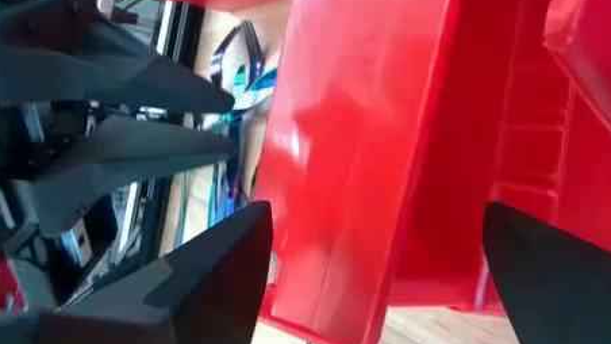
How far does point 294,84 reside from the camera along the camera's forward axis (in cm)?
14.8

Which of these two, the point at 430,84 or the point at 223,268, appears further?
the point at 430,84

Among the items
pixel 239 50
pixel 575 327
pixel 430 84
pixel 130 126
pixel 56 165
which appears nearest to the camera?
pixel 575 327

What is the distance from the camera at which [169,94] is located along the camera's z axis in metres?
0.17

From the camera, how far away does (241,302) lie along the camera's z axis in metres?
0.09

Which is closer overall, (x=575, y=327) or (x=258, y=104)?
(x=575, y=327)

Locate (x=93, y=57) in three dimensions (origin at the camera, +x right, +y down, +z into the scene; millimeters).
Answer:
(-80, -44, 172)

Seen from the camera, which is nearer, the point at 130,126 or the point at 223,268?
the point at 223,268

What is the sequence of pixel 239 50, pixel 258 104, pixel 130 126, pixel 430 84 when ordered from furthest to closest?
pixel 239 50
pixel 258 104
pixel 130 126
pixel 430 84

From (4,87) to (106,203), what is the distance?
105 millimetres

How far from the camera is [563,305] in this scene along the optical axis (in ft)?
0.24

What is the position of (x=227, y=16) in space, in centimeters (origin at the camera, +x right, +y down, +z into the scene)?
(-8.0, -16.1, 45.6)

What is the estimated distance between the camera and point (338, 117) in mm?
124

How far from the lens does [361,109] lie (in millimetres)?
116

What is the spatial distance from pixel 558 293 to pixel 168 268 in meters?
0.07

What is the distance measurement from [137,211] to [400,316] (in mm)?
436

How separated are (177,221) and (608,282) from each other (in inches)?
18.75

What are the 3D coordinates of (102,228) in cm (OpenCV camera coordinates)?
(-11.1, 3.0, 25.2)

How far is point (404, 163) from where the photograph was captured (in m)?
0.10

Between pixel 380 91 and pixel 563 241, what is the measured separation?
0.179 feet

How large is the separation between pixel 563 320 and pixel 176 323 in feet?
0.21

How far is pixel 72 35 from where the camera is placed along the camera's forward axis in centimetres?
17.3

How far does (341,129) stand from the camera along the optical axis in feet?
0.40
